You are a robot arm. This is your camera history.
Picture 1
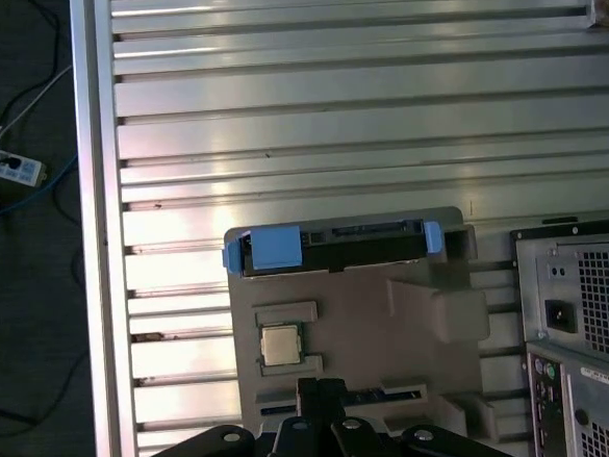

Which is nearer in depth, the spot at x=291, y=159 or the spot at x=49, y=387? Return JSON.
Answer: {"value": "spot at x=291, y=159"}
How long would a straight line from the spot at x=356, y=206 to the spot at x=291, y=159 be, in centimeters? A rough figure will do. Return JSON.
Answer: {"value_cm": 7}
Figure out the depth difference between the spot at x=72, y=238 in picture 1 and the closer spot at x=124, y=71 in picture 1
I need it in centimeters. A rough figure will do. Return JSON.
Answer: {"value_cm": 80}
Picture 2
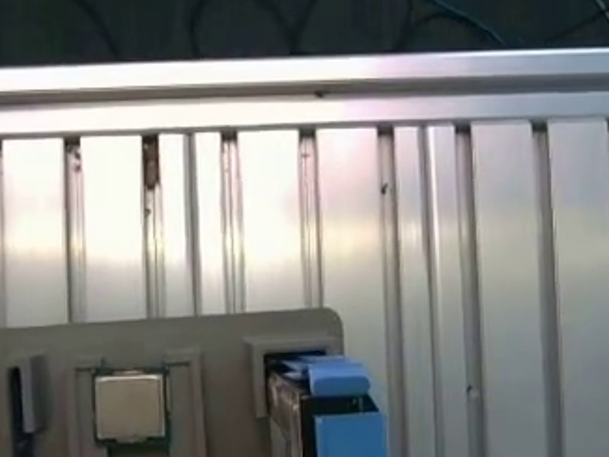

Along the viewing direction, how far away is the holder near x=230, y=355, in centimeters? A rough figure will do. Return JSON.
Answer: {"value_cm": 36}
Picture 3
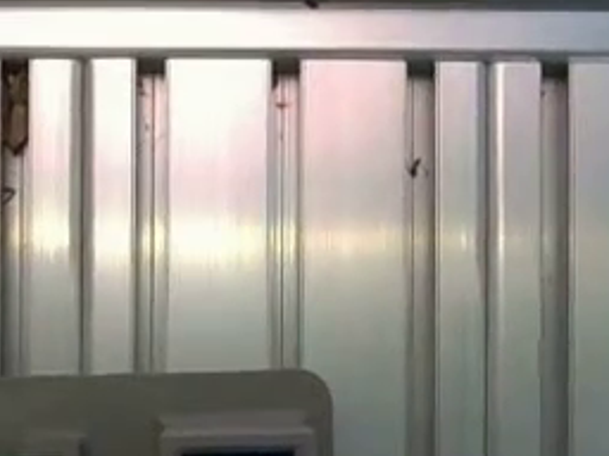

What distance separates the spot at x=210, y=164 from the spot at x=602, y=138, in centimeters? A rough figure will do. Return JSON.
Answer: {"value_cm": 12}
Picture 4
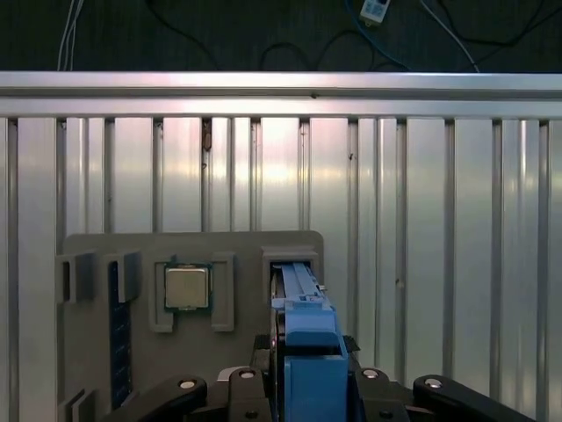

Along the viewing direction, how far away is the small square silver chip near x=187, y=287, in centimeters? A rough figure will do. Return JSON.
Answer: {"value_cm": 26}
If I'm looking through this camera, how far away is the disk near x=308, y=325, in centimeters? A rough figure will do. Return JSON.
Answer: {"value_cm": 12}
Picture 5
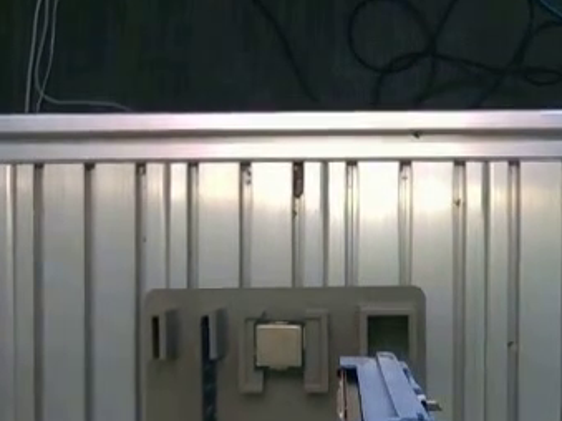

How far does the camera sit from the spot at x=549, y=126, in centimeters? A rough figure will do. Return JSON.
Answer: {"value_cm": 47}
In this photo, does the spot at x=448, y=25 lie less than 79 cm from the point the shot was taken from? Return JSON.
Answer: {"value": false}
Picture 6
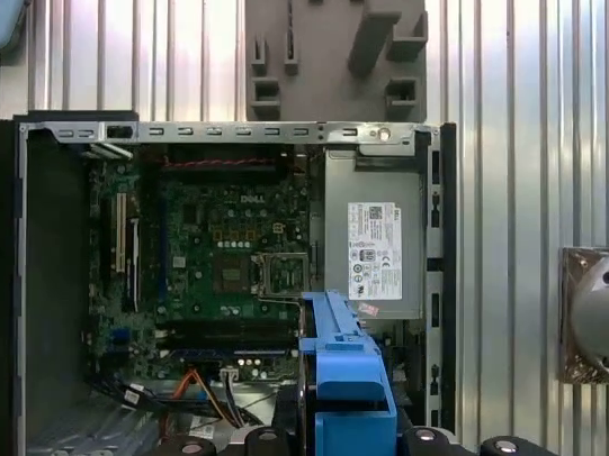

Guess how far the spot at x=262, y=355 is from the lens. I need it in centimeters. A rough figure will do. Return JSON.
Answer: {"value_cm": 48}
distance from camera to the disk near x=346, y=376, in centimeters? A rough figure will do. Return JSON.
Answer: {"value_cm": 12}
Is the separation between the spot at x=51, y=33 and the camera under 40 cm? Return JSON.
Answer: {"value": false}
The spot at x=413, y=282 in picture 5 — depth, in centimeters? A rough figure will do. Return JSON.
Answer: {"value_cm": 48}
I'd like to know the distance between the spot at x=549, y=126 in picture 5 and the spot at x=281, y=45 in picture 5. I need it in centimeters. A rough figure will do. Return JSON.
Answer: {"value_cm": 96}
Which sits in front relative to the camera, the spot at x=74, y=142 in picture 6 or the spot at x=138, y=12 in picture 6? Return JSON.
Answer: {"value": "spot at x=74, y=142 in picture 6"}
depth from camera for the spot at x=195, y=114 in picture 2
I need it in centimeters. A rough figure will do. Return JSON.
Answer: {"value_cm": 38}
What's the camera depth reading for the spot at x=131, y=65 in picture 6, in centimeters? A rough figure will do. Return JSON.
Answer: {"value_cm": 52}
